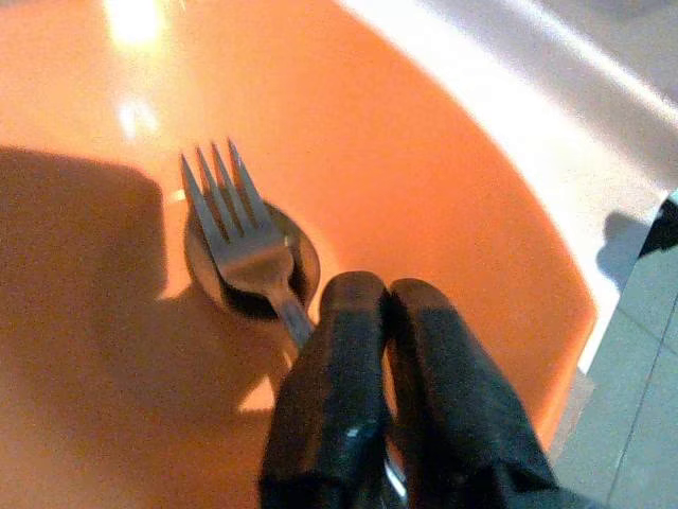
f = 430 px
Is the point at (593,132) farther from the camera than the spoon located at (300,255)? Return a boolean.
True

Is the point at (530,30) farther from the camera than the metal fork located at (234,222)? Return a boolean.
True

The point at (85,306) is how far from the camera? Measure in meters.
0.132 meters.

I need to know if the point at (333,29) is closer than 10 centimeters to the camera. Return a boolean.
False

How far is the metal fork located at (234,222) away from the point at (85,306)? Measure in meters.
0.054 meters.

